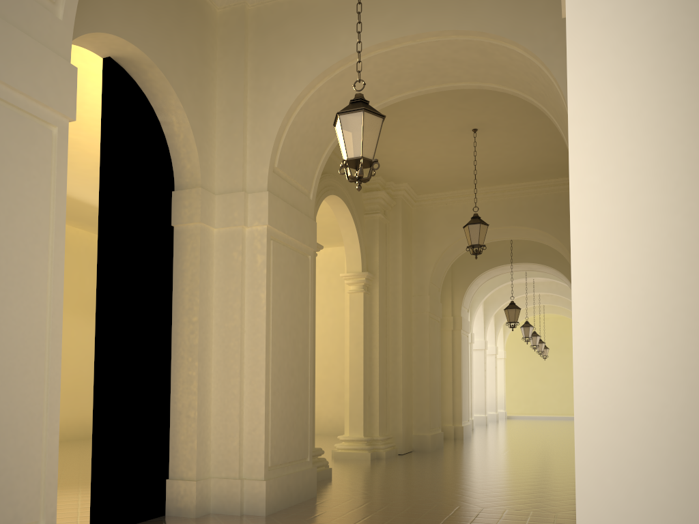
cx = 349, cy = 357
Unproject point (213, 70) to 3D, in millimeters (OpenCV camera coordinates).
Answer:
(-1749, -3685, 7679)

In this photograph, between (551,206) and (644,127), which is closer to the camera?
(644,127)

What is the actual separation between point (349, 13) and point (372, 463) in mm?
8383

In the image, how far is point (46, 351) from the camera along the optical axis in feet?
14.4

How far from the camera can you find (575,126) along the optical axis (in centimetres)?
190

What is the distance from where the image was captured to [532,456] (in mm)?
14037

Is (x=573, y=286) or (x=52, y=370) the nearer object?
(x=573, y=286)

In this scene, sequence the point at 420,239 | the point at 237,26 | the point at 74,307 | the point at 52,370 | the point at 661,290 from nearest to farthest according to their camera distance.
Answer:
the point at 661,290 → the point at 52,370 → the point at 237,26 → the point at 420,239 → the point at 74,307

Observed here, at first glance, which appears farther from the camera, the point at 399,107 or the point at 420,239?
the point at 420,239

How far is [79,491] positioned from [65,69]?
21.0 feet

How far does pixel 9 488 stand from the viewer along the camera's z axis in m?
4.05

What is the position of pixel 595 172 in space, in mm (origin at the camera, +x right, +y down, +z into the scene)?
(771, -578, 1872)

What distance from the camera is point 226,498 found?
7.30 m

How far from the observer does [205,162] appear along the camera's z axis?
7480 millimetres

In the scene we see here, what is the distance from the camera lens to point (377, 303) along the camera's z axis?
14.0 m

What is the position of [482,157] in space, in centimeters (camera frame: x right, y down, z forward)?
(290, -434, 1299)

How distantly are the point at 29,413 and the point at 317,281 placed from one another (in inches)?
695

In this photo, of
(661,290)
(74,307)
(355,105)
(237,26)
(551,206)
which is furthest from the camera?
(74,307)

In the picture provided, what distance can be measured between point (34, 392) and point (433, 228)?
41.2 ft

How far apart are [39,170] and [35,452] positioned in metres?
2.03

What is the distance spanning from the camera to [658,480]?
1760mm

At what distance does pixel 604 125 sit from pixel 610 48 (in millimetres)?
243

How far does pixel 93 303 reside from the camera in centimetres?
1957
